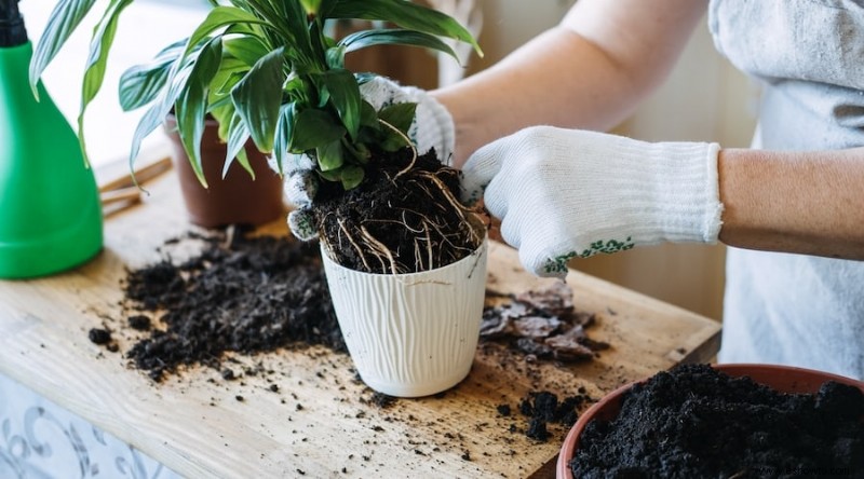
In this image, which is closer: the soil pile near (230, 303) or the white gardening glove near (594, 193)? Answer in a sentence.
Comparing how far the soil pile near (230, 303) and the white gardening glove near (594, 193) are from the camera, the nearer is the white gardening glove.
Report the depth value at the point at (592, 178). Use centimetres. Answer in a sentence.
The depth of the point at (592, 178) is 92.4 centimeters.
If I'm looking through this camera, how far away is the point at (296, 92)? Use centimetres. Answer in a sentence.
The camera is separated from the point at (296, 92) by 93.2 centimeters.
